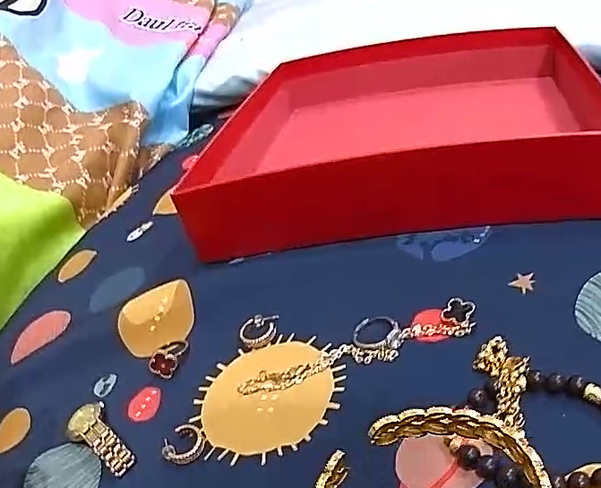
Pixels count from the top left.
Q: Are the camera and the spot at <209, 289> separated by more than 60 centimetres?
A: No
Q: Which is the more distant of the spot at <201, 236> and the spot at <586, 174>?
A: The spot at <201, 236>
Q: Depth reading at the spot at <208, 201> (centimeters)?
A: About 29.9 centimetres
